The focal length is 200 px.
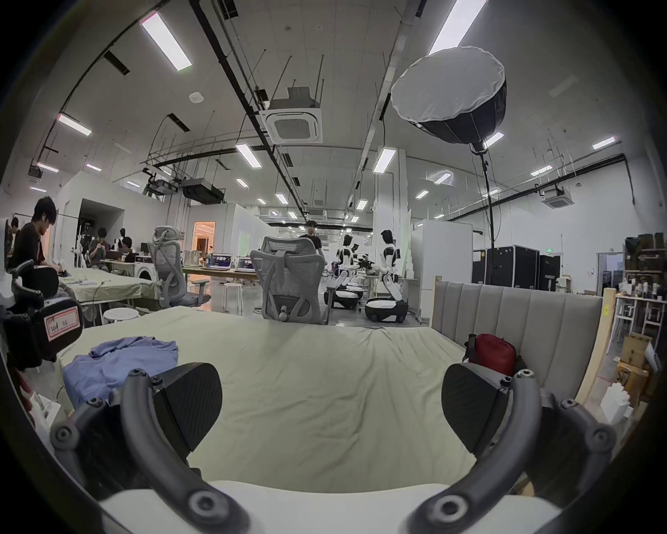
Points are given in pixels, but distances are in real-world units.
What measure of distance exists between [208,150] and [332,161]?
4.754 meters

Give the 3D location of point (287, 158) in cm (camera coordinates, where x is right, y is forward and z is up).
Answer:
(-176.4, 666.7, 415.3)

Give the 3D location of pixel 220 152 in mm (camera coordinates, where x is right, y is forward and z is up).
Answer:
(-2958, 4077, 3012)

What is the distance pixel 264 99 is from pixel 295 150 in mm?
2521

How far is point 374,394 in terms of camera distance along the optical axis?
544mm

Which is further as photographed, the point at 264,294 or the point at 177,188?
the point at 177,188

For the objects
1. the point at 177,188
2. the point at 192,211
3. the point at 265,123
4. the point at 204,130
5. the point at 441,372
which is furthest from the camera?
the point at 192,211

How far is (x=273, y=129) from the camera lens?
2907mm

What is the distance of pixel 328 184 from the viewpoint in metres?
7.966

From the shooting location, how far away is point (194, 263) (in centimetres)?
212.6

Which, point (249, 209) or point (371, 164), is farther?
point (249, 209)

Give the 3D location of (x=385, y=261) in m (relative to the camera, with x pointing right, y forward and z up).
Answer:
(0.850, 3.141, 0.098)

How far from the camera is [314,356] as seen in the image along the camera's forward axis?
0.823 meters

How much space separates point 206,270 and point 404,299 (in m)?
3.466

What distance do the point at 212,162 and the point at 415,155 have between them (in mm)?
7802

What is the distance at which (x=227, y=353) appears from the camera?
0.715 m

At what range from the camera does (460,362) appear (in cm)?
71.4

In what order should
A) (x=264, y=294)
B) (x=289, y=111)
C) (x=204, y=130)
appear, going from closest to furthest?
(x=264, y=294), (x=289, y=111), (x=204, y=130)

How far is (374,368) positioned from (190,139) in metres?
8.458

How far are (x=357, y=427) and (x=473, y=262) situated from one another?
5209mm

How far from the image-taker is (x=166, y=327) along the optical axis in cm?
82.2

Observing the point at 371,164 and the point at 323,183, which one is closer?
the point at 371,164

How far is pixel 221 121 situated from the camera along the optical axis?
171.60 inches
